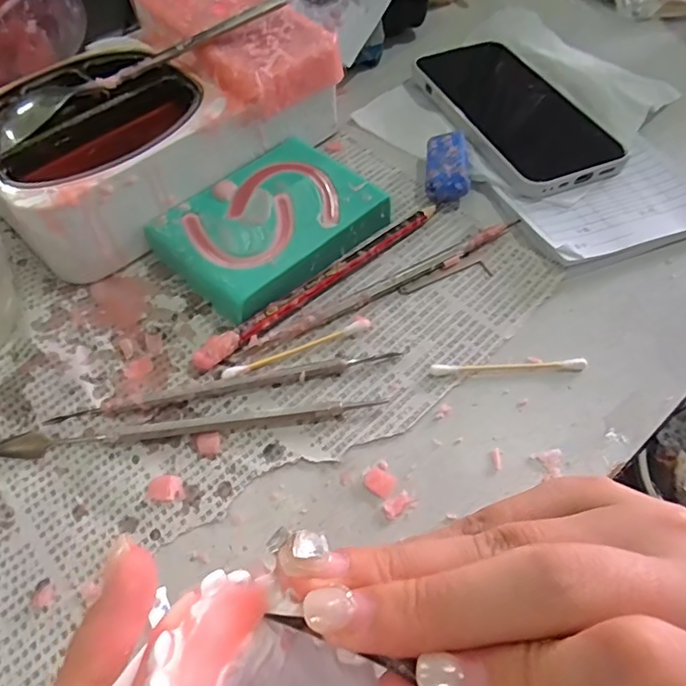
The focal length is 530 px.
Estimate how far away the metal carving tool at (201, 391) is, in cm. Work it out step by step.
Opposite edges: (47, 419), (400, 355)
True size across the view ≈ 16.0 cm
Apparent size = √((400 - 47)² + (419 - 355)²) = 359 px
Distance from the camera = focal length × true size / apparent size = 530 × 16.0 / 359 = 23.6 cm
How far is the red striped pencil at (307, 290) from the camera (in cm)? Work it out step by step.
Opposite edges: (192, 365), (435, 205)
True size across the view ≈ 14.7 cm
Apparent size = √((435 - 192)² + (365 - 205)²) = 291 px
Distance from the camera = focal length × true size / apparent size = 530 × 14.7 / 291 = 26.8 cm
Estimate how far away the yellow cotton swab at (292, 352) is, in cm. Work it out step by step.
Opposite edges: (219, 378), (370, 321)
True size across the view ≈ 7.6 cm
Apparent size = √((370 - 219)² + (378 - 321)²) = 161 px
Distance from the camera = focal length × true size / apparent size = 530 × 7.6 / 161 = 25.0 cm
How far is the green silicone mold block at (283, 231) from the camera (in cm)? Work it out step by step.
Opposite edges: (184, 280), (353, 171)
True size across the view ≈ 10.8 cm
Apparent size = √((353 - 184)² + (280 - 171)²) = 201 px
Distance from the camera = focal length × true size / apparent size = 530 × 10.8 / 201 = 28.5 cm
